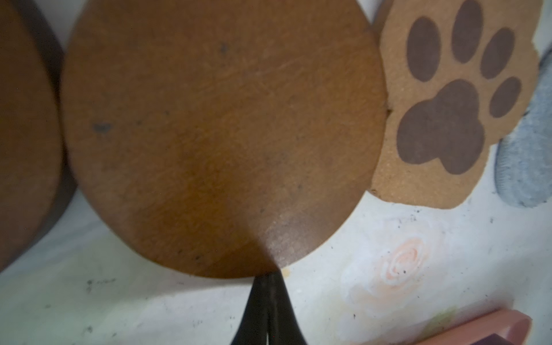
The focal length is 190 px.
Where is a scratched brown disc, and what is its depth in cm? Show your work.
Position in the image: (225, 114)
Opposite edges: (66, 138), (382, 138)
Size in pixels = 382 - 66 = 316 px
True size ~ 10.9 cm
Depth = focal length * true size / size in pixels = 190 * 10.9 / 316 = 6.6 cm
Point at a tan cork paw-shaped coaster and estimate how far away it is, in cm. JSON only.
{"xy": [461, 58], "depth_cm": 9.4}
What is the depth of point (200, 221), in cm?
7.0
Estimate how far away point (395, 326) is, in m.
0.146
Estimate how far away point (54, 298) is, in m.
0.072
